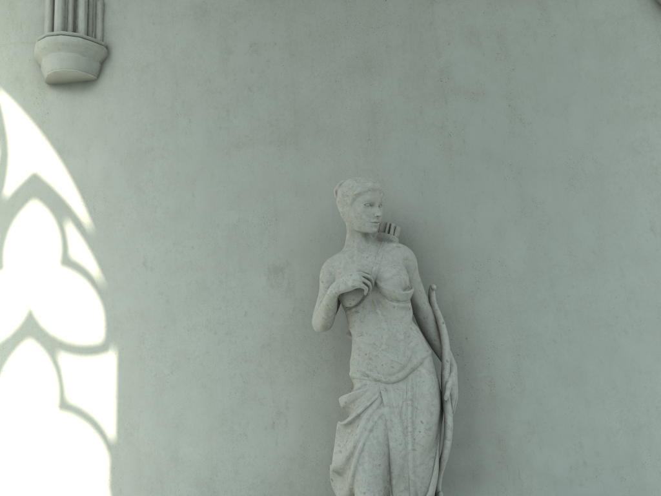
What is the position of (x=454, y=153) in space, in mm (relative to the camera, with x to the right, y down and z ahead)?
(875, -666, 4029)

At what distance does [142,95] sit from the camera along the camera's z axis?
4343 millimetres

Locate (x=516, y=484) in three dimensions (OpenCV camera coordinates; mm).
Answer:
(1182, 1498, 3634)

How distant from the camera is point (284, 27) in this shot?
432 centimetres

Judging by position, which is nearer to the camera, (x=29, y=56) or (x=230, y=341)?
(x=230, y=341)

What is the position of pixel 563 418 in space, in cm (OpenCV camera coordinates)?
(150, 109, 367)

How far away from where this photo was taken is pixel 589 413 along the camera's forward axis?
3.66 meters

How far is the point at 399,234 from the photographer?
3970 mm

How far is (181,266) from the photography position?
4091 millimetres

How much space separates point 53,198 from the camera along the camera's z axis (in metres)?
4.27

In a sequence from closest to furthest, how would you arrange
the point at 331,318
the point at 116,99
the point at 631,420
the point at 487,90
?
the point at 331,318 → the point at 631,420 → the point at 487,90 → the point at 116,99

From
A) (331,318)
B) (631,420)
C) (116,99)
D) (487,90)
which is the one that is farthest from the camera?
(116,99)

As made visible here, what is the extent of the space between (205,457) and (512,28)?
12.1ft

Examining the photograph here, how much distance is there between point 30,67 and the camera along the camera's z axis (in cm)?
448

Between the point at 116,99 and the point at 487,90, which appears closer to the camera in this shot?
the point at 487,90

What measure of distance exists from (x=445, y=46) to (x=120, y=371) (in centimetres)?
328

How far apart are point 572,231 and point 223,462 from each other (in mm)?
2816

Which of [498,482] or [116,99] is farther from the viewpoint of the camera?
[116,99]

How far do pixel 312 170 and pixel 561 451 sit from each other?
2.49 meters

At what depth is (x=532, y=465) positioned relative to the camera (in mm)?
3644

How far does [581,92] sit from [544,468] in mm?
2547

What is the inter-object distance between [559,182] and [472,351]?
1299 millimetres

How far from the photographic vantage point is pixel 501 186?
3.95 metres
